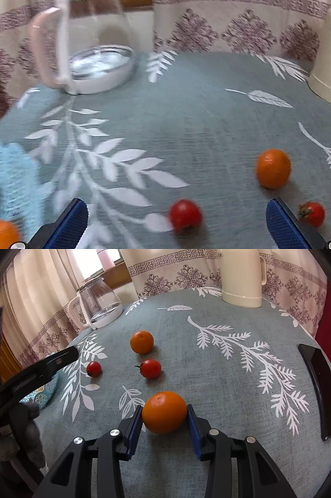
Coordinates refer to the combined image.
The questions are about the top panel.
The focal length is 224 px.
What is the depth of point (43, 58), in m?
0.281
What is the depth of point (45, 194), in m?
0.204
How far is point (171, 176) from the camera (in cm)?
22.9
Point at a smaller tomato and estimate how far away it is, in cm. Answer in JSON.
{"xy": [185, 215], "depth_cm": 17.0}
